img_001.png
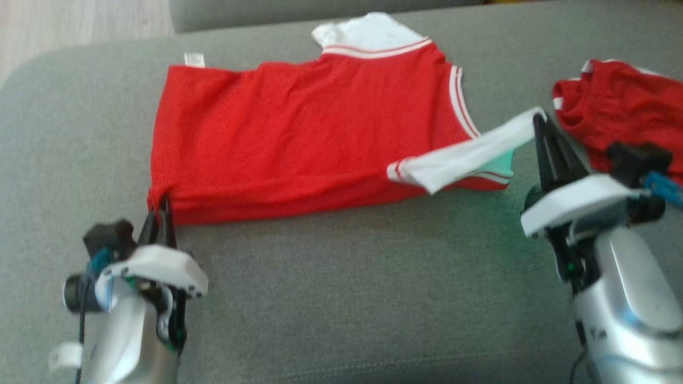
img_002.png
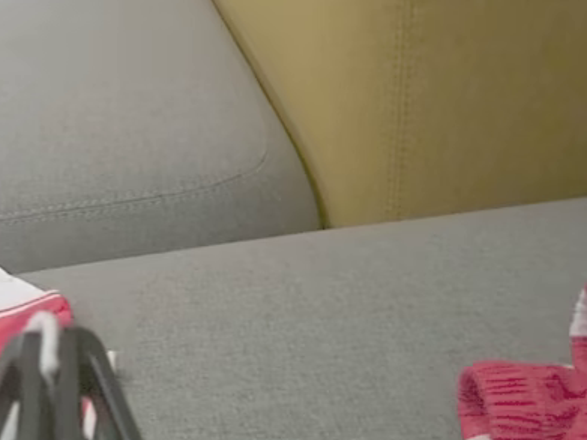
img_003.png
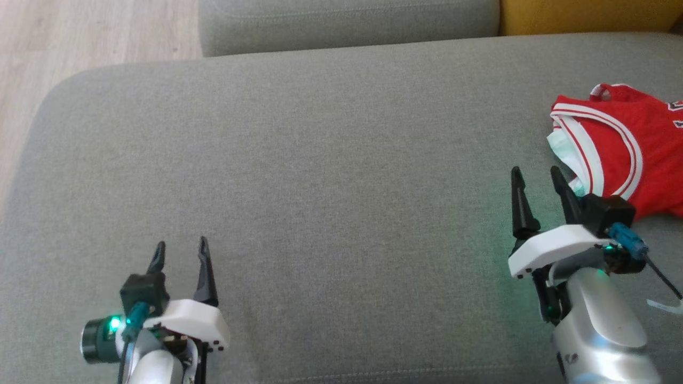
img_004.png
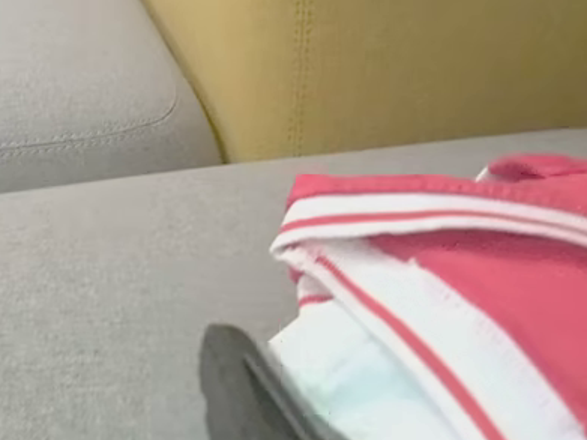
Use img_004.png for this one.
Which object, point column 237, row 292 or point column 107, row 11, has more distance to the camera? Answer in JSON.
{"value": "point column 107, row 11"}
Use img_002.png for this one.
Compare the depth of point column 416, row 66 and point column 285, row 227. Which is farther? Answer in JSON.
{"value": "point column 285, row 227"}
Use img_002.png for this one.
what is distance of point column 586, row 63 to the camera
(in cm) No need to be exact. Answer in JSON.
{"value_cm": 51}
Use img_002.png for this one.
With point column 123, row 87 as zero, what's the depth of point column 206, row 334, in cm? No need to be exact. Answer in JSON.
{"value_cm": -34}
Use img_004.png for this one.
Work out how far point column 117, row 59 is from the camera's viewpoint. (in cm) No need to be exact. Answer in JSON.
{"value_cm": 63}
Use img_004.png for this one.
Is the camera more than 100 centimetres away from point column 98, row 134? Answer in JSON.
{"value": false}
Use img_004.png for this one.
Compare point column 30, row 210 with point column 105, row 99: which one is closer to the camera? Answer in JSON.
{"value": "point column 30, row 210"}
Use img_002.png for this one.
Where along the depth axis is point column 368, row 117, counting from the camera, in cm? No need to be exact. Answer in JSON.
{"value_cm": 55}
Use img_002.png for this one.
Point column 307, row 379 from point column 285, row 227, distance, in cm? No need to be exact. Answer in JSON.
{"value_cm": 30}
